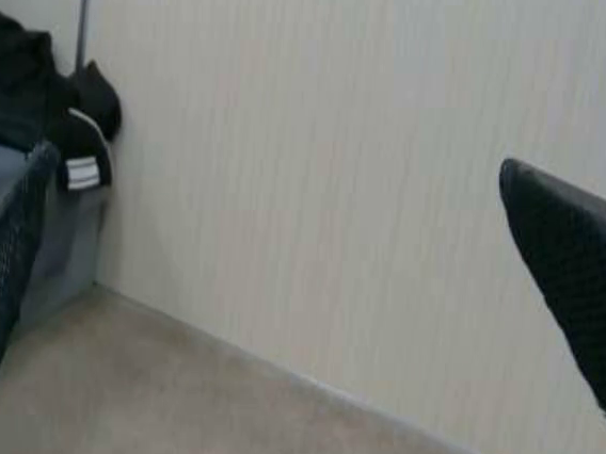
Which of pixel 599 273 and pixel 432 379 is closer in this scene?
pixel 599 273

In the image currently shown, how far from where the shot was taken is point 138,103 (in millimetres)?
1121

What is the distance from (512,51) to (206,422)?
72.7cm

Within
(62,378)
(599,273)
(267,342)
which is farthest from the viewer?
(267,342)

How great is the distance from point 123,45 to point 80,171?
9.79 inches

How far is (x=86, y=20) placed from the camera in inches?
43.80

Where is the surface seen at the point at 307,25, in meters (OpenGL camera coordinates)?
(0.008, 0.294, -1.018)

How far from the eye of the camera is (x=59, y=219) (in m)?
0.956

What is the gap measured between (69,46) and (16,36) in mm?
113

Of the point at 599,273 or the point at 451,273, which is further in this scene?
the point at 451,273

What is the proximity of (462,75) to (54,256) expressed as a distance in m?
0.807

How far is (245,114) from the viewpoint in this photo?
3.520 ft

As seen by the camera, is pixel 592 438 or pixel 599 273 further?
pixel 592 438

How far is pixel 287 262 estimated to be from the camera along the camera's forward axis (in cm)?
110.4

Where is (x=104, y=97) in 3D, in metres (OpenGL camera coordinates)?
(-0.430, 0.209, -1.091)

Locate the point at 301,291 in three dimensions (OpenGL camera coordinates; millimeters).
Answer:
(-6, -100, -1105)

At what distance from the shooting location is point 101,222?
1188mm

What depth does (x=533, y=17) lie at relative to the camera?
36.90 inches

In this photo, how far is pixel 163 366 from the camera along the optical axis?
1043 mm

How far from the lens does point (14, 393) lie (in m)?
0.861

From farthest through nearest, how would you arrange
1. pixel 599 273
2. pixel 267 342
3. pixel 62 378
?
pixel 267 342
pixel 62 378
pixel 599 273

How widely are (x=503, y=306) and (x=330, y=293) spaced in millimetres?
319

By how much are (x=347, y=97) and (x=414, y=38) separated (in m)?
0.145
